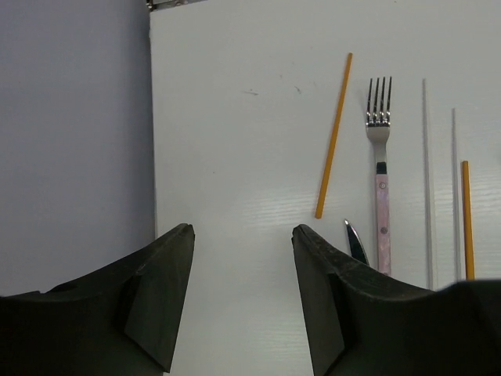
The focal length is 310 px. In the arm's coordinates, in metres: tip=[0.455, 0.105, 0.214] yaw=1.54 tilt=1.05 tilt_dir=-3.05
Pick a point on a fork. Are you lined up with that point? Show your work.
Fork: at (378, 119)
Going straight down, the gripper lands at: (284, 232)
Gap right in the image ≈ 0.104 m
Gap up in the image ≈ 0.119 m
Image right, in the arm's axes = (cos(yaw), sin(yaw)) = (cos(1.54), sin(1.54)) = (0.031, 1.000)
Image up, in the arm's axes = (-sin(yaw), cos(yaw)) = (-1.000, 0.031)
Move = gap right · image right + gap up · image up = 0.104 · (0.031, 1.000) + 0.119 · (-1.000, 0.031) = (-0.116, 0.108) m
New position = tip + move = (0.455, 0.105) + (-0.116, 0.108) = (0.339, 0.213) m
Length of the move = √((-0.116)² + 0.108²) = 0.158 m
Lined up (within 0.02 m)? 0.158 ≥ 0.02, so no
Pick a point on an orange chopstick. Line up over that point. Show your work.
Orange chopstick: at (322, 193)
Going straight down, the gripper lands at: (284, 232)
Gap right in the image ≈ 0.043 m
Gap up in the image ≈ 0.041 m
Image right, in the arm's axes = (cos(yaw), sin(yaw)) = (cos(1.54), sin(1.54)) = (0.031, 1.000)
Image up, in the arm's axes = (-sin(yaw), cos(yaw)) = (-1.000, 0.031)
Move = gap right · image right + gap up · image up = 0.043 · (0.031, 1.000) + 0.041 · (-1.000, 0.031) = (-0.040, 0.044) m
New position = tip + move = (0.455, 0.105) + (-0.040, 0.044) = (0.415, 0.149) m
Length of the move = √((-0.040)² + 0.044²) = 0.059 m
Lined up before the move (within 0.02 m)? 0.059 ≥ 0.02, so no
